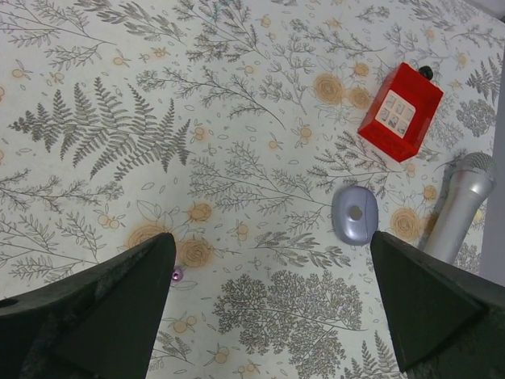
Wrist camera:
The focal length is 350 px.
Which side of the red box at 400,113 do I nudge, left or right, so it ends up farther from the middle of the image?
left
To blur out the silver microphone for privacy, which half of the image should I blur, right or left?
right
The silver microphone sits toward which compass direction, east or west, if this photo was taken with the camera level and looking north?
east
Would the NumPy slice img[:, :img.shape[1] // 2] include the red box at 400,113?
no
